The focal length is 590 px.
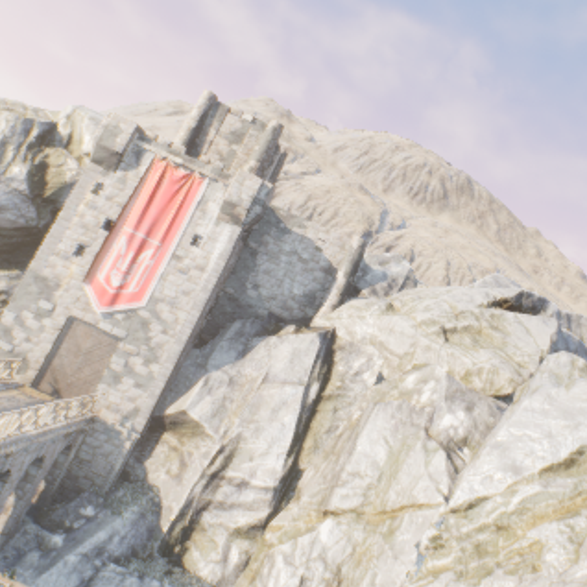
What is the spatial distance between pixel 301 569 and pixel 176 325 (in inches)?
573

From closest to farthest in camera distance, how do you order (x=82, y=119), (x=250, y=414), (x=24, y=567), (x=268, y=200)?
(x=24, y=567) → (x=250, y=414) → (x=268, y=200) → (x=82, y=119)

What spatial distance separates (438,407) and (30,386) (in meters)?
20.9

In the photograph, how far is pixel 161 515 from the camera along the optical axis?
3010 centimetres

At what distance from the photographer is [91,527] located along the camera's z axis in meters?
30.0

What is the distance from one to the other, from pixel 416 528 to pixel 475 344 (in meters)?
11.8

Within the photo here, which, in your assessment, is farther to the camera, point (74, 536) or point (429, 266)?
point (429, 266)

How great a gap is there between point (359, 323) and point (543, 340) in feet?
33.6

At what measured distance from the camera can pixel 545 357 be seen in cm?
2936

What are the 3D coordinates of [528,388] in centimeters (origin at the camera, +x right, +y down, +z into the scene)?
(1031, 415, 2470)

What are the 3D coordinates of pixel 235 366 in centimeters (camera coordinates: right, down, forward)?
(-286, 392, 3417)

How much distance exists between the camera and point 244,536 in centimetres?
2843

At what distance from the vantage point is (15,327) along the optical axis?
111 ft

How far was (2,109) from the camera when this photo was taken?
134ft

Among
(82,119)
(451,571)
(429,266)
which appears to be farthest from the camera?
(429,266)

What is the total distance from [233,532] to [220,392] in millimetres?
7237

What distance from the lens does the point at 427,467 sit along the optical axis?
922 inches

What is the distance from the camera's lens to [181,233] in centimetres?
3370

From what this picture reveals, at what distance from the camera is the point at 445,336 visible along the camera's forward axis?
31.1 metres

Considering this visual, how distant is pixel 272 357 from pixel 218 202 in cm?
912

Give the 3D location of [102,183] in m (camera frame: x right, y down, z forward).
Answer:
(-10.06, -6.12, 34.24)

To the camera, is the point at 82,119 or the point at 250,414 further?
the point at 82,119

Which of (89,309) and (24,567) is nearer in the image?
(24,567)
